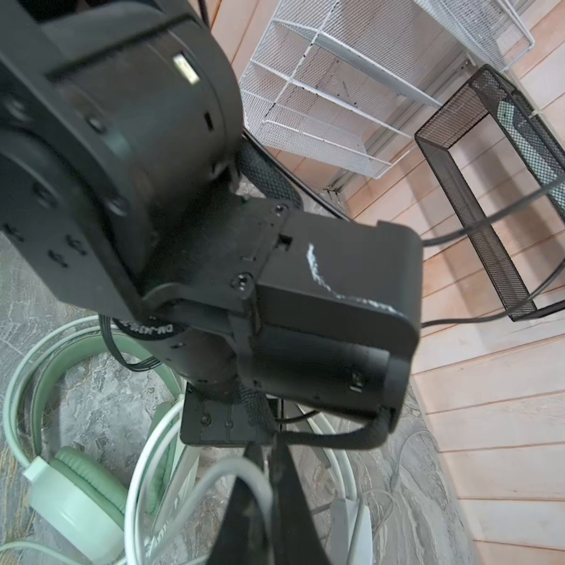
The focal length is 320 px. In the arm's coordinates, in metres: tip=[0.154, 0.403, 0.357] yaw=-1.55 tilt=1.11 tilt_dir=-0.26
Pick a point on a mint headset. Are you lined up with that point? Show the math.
Mint headset: pixel (77, 495)
Where the gripper would land if lowered vertically: (138, 479)
Offset right in the picture ≈ -0.033 m
Offset up in the picture ≈ -0.009 m
Picture right, in the arm's axes = (cos(yaw), sin(yaw)) = (cos(-1.55), sin(-1.55)) = (0.021, -1.000)
Picture up, in the arm's axes = (-sin(yaw), cos(yaw)) = (1.000, 0.021)
Move = offset right · picture right + offset up · picture up = -0.033 · (0.021, -1.000) + (-0.009) · (1.000, 0.021) = (-0.010, 0.033) m
New position = tip + move = (0.154, 0.403) + (-0.010, 0.033) = (0.144, 0.436) m
Length of the move = √((-0.010)² + 0.033²) = 0.034 m
Lined up (within 0.02 m)? 0.034 ≥ 0.02, so no
